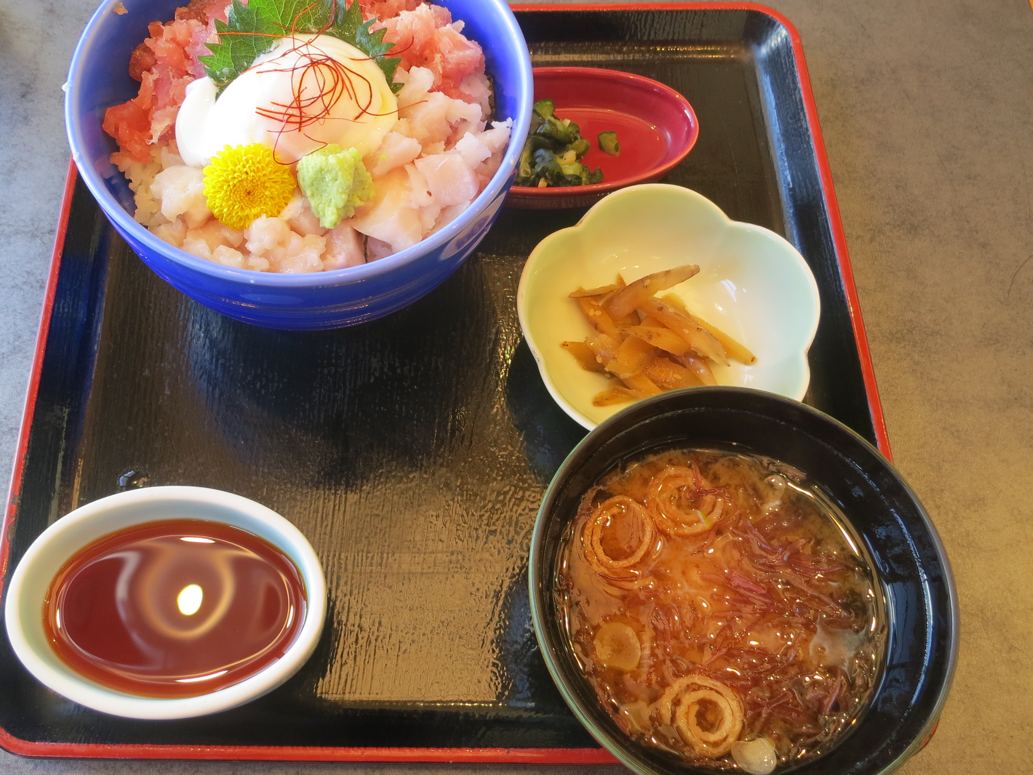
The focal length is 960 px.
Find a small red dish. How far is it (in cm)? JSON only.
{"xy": [621, 114], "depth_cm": 37.1}
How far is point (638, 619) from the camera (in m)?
0.277
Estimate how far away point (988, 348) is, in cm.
34.7
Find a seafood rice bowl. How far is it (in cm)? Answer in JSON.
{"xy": [300, 116], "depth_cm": 28.1}
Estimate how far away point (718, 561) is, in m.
0.284
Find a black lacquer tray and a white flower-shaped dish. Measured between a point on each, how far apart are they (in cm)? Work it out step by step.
Black lacquer tray: at (393, 429), depth ≈ 31.7 cm
White flower-shaped dish: at (717, 294), depth ≈ 34.0 cm
Difference across the image ≈ 12.3 cm
Depth difference = 34.0 - 31.7 = 2.3 cm
Total distance = √(difference across the image² + depth difference²) = √(12.3² + 2.3²) = 12.5 cm
